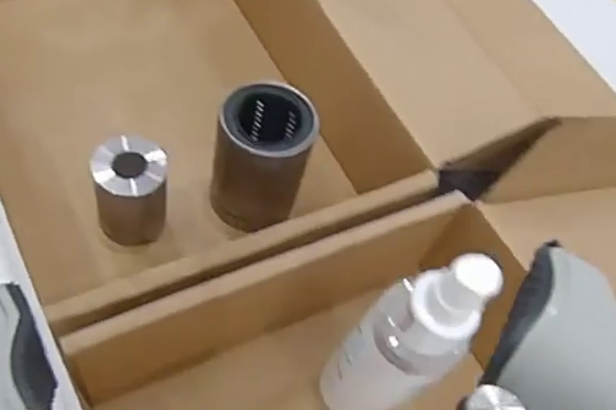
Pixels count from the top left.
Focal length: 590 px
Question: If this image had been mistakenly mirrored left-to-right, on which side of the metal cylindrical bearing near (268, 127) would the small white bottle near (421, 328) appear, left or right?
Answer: left

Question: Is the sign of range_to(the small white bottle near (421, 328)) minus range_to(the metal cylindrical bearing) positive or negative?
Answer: negative

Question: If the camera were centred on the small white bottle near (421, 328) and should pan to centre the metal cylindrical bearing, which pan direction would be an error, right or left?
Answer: right

